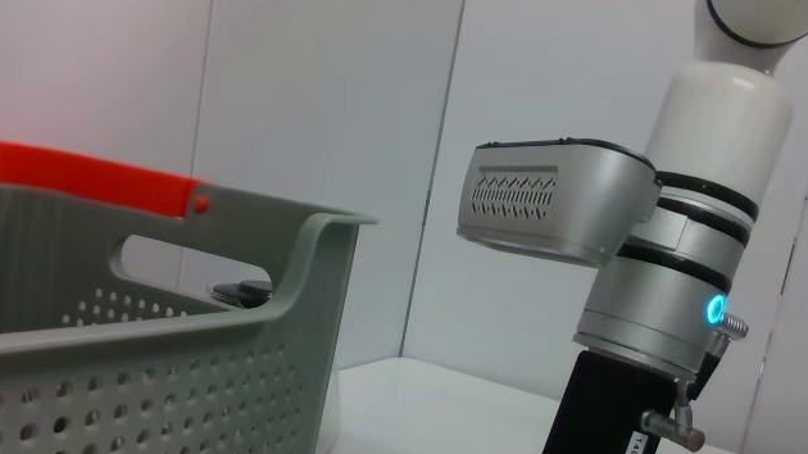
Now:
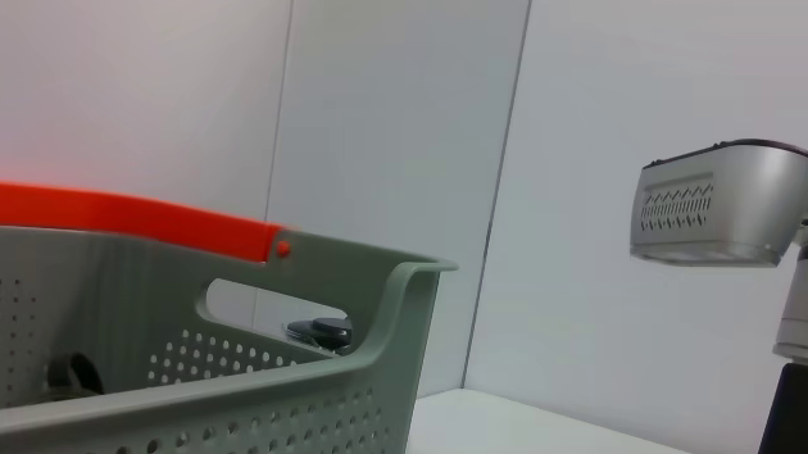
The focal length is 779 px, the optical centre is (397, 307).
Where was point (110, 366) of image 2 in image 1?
[20, 325]
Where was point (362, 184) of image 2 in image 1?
[294, 145]
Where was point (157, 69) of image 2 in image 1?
[70, 14]
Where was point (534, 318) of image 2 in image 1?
[471, 287]
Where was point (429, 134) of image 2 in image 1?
[365, 96]
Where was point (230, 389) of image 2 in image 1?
[116, 335]
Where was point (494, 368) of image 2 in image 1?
[431, 337]
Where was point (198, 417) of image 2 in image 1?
[81, 365]
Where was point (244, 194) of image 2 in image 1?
[167, 150]
